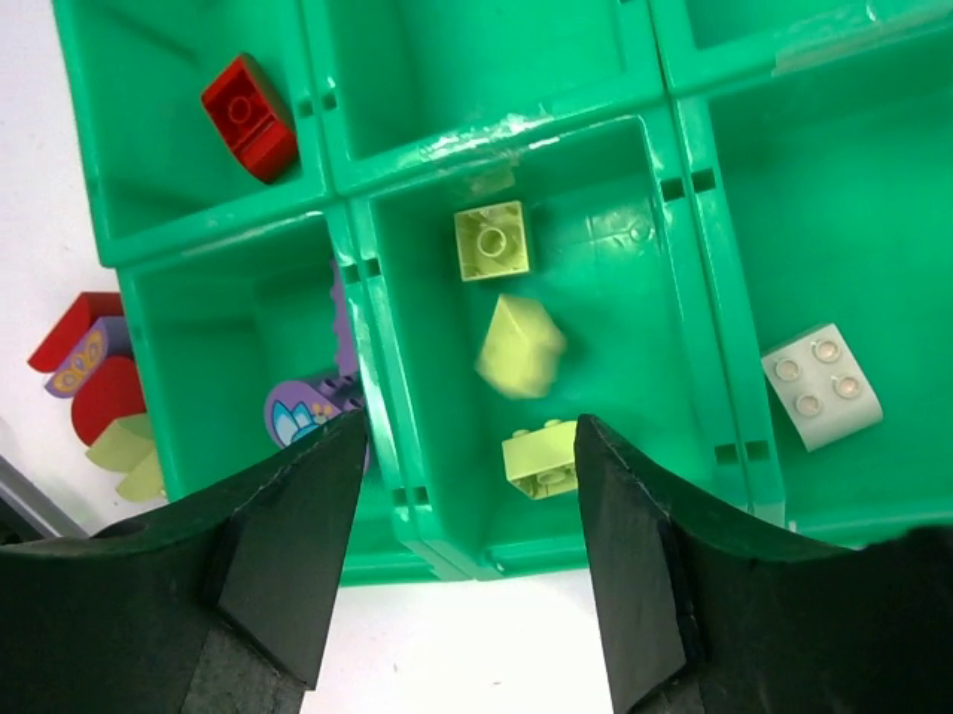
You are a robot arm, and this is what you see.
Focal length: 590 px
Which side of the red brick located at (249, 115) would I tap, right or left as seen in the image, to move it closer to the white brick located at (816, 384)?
left
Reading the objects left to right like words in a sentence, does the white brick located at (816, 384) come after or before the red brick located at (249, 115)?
after
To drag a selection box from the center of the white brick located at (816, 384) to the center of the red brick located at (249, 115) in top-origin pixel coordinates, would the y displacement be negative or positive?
negative
